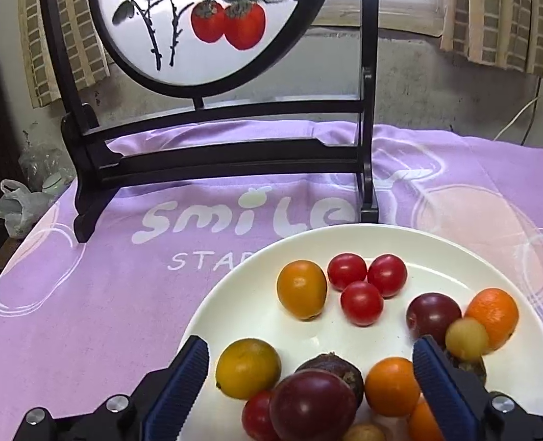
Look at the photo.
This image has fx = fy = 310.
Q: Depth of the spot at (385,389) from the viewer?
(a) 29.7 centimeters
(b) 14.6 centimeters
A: b
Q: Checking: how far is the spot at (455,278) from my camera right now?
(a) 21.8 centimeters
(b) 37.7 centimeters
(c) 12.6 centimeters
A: a
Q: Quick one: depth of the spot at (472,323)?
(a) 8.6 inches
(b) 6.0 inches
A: b
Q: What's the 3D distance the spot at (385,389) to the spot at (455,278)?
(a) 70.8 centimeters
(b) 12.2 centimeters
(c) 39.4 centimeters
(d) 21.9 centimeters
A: b
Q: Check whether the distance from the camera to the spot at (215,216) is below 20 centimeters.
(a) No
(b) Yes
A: a
